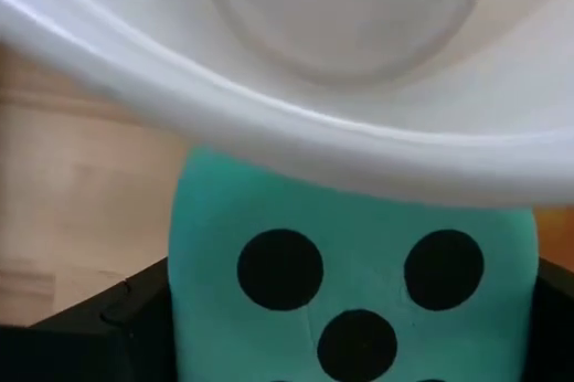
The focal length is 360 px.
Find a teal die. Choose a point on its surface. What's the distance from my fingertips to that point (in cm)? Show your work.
Where the fingertips would meet: pixel (337, 248), depth ≈ 11.0 cm
Teal die: pixel (353, 288), depth ≈ 6.7 cm
Forward = object depth − fingertip depth = 6.7 − 11.0 = -4.3 cm
Right of the fingertips ≈ -0.1 cm
Down from the fingertips ≈ 0.0 cm
Straight-line distance = √(forward² + right² + down²) = √((-4.3)² + (-0.1)² + 0.0²) = 4.3 cm
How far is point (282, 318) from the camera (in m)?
0.067
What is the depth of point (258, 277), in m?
0.066
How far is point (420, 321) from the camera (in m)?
0.069
